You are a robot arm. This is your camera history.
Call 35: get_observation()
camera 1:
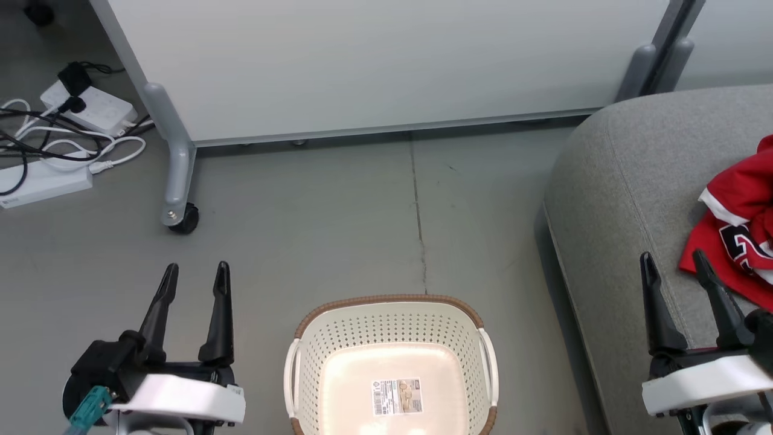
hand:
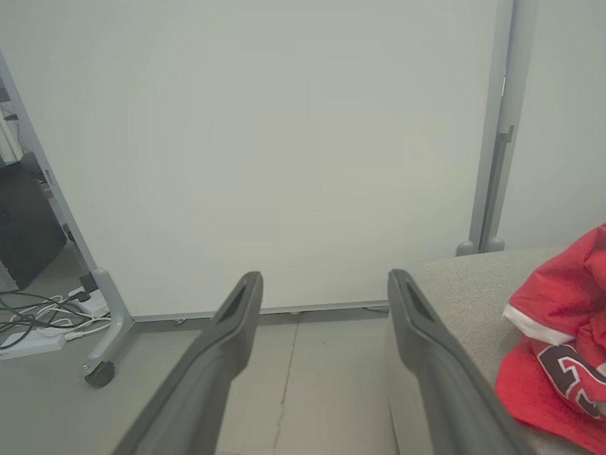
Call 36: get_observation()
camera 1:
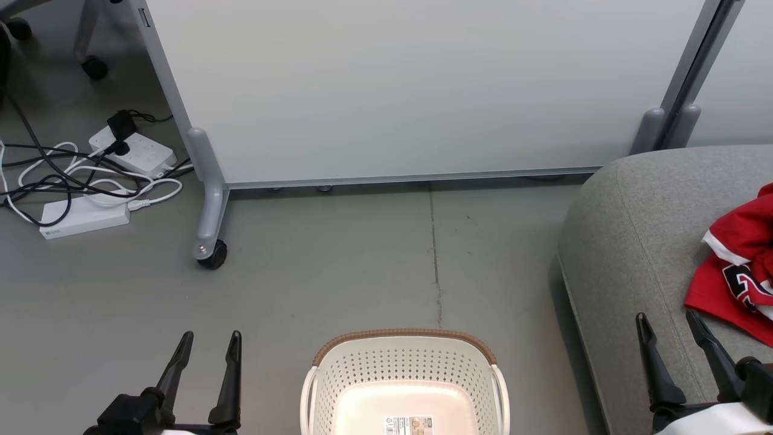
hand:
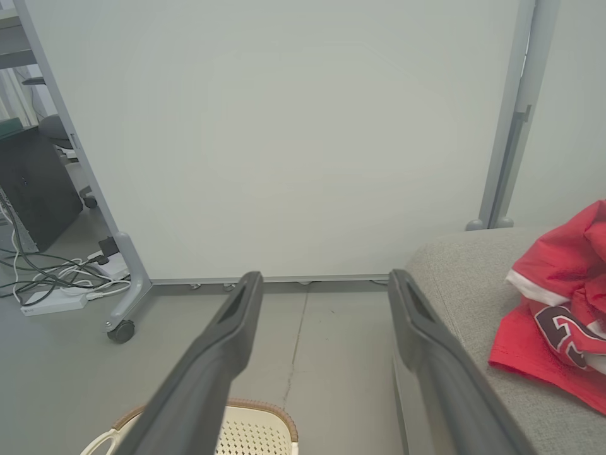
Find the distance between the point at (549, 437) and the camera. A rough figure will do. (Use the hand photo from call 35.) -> Depth: 21 centimeters.
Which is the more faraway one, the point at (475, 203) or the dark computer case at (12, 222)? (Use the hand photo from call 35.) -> I think the dark computer case at (12, 222).
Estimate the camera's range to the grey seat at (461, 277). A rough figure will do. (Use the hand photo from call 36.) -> Somewhere near 39 centimeters.
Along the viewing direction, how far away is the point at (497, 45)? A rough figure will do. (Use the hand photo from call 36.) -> I'd say 57 centimeters.
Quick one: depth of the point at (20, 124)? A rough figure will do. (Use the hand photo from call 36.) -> It's roughly 142 centimeters from the lens.
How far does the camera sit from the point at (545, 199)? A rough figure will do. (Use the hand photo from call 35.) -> 68 centimeters or so.
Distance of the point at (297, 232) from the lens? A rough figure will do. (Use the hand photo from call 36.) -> It's 81 centimeters away.
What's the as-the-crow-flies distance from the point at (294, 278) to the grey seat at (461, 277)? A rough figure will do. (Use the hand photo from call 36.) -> I get 55 centimeters.
